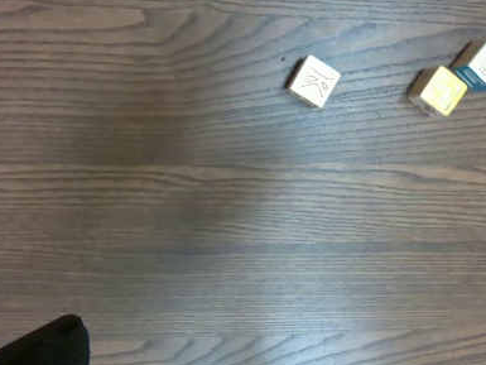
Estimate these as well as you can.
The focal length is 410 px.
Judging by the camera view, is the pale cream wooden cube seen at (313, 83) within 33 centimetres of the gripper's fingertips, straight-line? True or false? True
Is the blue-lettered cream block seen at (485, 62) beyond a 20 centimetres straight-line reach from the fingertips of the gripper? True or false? True
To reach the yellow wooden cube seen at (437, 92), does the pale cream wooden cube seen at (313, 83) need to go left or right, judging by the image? right
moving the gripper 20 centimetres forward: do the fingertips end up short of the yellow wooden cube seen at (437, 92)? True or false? True
